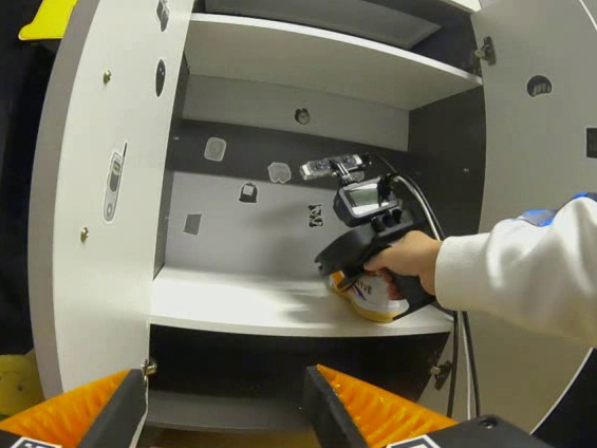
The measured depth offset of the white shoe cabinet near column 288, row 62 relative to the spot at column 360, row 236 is five inches.
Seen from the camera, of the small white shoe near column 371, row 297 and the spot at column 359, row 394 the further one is the small white shoe near column 371, row 297.
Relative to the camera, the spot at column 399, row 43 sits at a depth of twenty-six inches.
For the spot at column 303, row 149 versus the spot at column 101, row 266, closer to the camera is the spot at column 101, row 266.
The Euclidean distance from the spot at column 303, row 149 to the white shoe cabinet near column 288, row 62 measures eight inches.
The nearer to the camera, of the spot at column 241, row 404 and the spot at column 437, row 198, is the spot at column 241, row 404.
